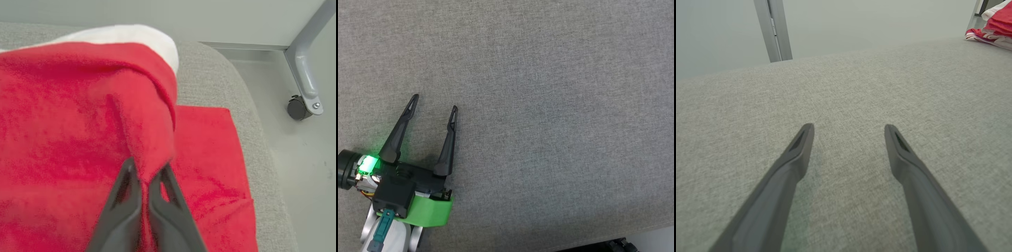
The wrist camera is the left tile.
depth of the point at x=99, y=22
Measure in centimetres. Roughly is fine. 65
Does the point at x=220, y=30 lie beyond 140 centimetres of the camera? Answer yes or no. No.
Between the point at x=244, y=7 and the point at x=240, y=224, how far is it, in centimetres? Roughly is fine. 59
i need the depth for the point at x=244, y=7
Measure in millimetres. 693
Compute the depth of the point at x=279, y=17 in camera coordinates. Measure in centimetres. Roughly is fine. 74
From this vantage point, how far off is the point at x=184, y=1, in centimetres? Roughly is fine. 65
